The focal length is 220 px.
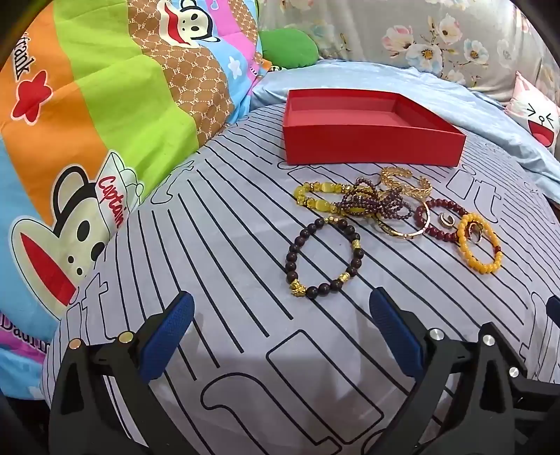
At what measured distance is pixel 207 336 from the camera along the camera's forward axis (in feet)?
0.400

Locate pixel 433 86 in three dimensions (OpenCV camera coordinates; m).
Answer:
(0.649, -0.597, 0.589)

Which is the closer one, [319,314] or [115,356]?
[115,356]

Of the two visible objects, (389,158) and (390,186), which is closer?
(390,186)

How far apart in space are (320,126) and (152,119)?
0.258 metres

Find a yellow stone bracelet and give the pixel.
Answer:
(314,202)

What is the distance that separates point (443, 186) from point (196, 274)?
27.1 cm

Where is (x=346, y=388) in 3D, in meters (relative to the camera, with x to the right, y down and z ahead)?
(0.037, 0.089, 0.090)

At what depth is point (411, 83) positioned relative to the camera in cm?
55.4

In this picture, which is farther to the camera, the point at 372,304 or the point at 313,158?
the point at 313,158

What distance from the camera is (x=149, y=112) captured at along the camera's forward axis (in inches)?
10.16

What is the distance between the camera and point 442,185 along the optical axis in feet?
0.637

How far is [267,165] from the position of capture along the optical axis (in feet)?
0.825

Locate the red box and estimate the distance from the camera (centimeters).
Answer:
(370, 147), 21.7 centimeters

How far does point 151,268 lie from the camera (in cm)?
16.4

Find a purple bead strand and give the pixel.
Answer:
[374,203]

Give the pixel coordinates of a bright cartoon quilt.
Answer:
[87,122]

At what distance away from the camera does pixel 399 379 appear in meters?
0.086

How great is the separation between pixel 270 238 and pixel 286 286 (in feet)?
0.151

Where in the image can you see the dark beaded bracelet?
[322,259]

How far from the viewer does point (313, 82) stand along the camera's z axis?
18.29 inches

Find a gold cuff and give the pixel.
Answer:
(406,180)

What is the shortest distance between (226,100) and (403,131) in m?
0.352
